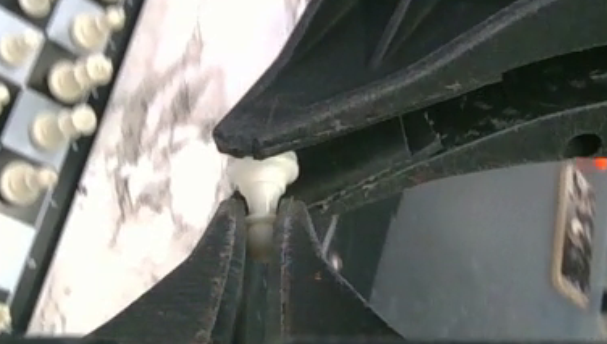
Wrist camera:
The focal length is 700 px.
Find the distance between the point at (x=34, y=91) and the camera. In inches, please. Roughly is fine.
About 14 inches.

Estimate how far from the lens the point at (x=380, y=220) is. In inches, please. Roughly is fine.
It's roughly 22 inches from the lens.

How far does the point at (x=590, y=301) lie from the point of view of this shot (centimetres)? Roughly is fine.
Estimated at 81 centimetres.

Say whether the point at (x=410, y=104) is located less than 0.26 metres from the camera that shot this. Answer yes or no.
yes

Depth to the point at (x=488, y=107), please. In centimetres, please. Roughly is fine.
16 centimetres.

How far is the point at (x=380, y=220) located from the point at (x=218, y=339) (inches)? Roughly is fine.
About 19 inches apart.

